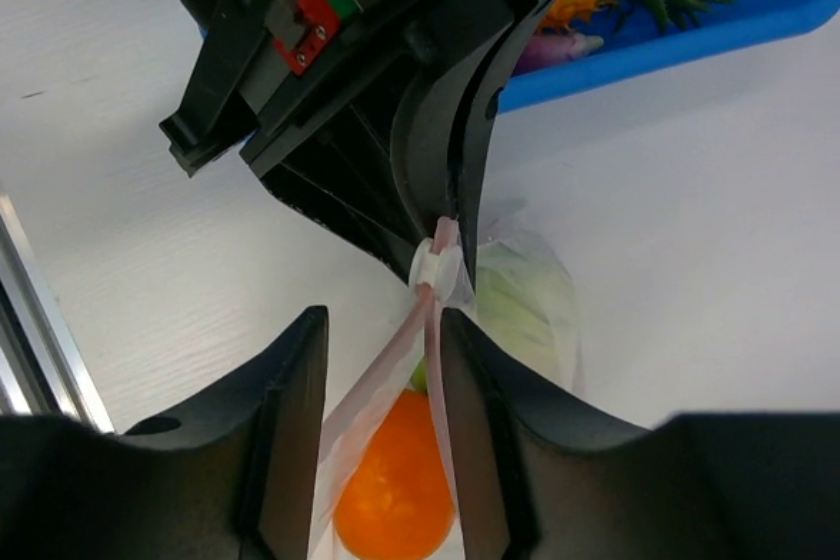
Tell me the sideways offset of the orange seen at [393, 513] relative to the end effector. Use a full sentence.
The left/right gap between the gripper fingers and the orange seen at [393, 513] measures 0.4 centimeters to the right.
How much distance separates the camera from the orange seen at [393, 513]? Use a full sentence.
The orange seen at [393, 513] sits 26.2 centimeters from the camera.
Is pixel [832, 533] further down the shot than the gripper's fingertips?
Yes.
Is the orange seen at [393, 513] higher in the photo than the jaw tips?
No.
